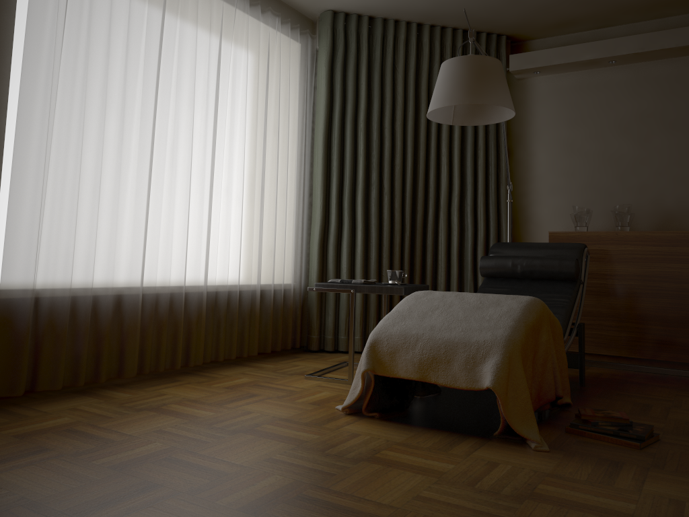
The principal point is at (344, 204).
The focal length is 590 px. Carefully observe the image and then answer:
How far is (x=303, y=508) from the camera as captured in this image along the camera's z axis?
1528mm

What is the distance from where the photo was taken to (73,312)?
8.92 feet

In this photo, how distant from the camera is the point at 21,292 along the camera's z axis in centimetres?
250

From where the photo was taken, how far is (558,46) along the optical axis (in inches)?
185

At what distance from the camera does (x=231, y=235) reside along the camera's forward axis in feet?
11.9

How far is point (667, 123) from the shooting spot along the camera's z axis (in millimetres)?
4238

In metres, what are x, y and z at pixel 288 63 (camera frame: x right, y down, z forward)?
(-0.39, -0.98, 4.13)

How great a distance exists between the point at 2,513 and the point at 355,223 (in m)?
3.06

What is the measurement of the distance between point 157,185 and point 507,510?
2.30 meters

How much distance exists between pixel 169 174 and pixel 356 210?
151cm

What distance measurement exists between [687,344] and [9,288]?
147 inches

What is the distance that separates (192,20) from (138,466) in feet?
8.04

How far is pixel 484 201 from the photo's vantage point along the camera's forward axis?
4.52 m

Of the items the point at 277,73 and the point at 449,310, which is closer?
the point at 449,310

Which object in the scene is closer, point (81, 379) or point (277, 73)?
point (81, 379)

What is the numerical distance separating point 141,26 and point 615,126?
11.0 feet

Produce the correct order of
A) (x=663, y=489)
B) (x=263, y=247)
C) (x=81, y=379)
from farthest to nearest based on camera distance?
(x=263, y=247), (x=81, y=379), (x=663, y=489)

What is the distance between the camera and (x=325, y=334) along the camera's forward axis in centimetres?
418

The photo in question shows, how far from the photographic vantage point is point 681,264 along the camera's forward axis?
12.2 ft

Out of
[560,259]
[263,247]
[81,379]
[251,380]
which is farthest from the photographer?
[263,247]

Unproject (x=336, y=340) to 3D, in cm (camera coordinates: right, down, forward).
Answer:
(-6, 97, 423)

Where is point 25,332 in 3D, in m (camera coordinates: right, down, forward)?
(-1.33, 0.53, 2.48)

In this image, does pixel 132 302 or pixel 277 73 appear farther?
pixel 277 73
